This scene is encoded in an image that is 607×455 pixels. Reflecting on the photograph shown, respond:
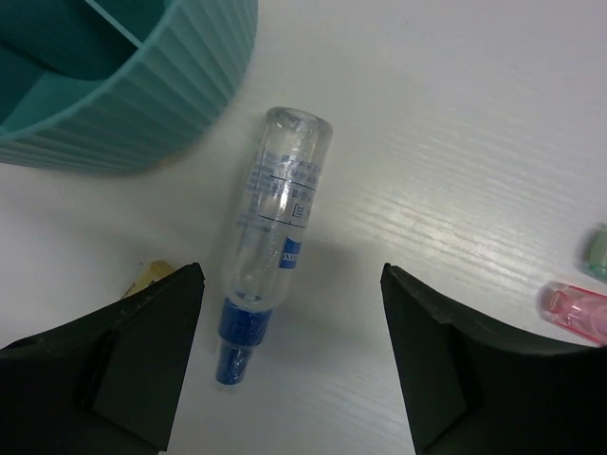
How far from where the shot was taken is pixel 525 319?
184mm

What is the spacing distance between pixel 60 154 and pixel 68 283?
103 mm

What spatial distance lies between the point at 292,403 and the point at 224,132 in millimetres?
143

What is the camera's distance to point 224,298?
0.617 feet

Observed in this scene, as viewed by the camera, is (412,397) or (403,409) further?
(403,409)

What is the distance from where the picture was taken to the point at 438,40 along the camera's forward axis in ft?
0.60

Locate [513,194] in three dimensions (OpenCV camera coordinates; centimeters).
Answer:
(10.3, -1.7, 18.3)

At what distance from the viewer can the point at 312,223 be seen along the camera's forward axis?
0.615 feet

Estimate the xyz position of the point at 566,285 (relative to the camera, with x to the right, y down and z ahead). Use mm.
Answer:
(129, 29, 182)

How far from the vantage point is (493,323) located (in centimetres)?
8.7

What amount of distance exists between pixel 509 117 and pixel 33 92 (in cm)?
22.3

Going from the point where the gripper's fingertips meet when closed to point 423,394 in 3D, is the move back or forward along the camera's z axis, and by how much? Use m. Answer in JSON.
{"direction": "back", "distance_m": 0.049}

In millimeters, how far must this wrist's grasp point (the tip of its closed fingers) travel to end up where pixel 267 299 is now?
24

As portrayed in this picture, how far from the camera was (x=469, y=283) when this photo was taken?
0.607 ft

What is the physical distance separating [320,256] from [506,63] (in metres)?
0.13

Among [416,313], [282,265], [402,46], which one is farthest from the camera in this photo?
[402,46]

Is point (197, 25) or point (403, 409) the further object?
point (403, 409)

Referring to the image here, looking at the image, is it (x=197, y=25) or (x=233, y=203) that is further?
(x=233, y=203)

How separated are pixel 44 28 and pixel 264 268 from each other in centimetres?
11.6

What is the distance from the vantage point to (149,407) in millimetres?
101

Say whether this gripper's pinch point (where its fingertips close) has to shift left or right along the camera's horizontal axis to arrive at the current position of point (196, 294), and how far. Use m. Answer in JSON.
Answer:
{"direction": "left", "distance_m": 0.036}

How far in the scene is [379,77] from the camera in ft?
0.61

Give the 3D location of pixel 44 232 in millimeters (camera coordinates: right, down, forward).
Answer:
(-138, 2, 192)

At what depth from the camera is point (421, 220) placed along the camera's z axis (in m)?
0.18

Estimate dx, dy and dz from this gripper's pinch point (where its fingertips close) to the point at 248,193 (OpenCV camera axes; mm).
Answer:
(-19, -34, 19)

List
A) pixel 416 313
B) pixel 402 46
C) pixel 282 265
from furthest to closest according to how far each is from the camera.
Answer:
pixel 402 46 → pixel 282 265 → pixel 416 313
